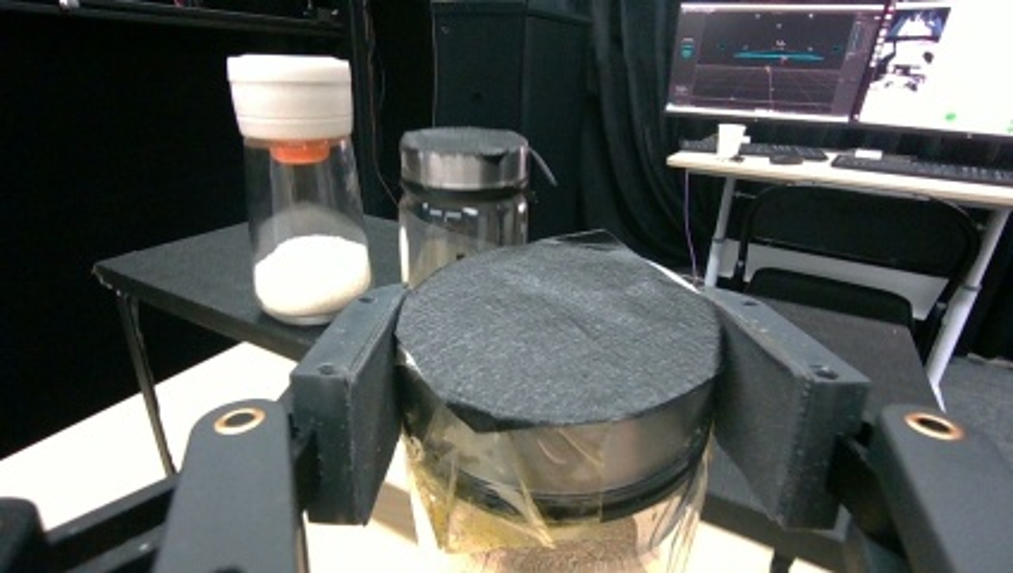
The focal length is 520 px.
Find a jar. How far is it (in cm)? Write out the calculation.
Position in the image: (290, 89)
Edge pixels: (287, 55), (318, 323)
Span in the image = sqrt((318 - 287)**2 + (323 - 55)**2) = 270 px
Real span ~ 13.4 cm
Depth = focal length * real span / span in the image = 520 * 13.4 / 270 = 25.8 cm
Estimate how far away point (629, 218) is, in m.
2.35
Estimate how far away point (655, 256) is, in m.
2.33
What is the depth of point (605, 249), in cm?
9.0
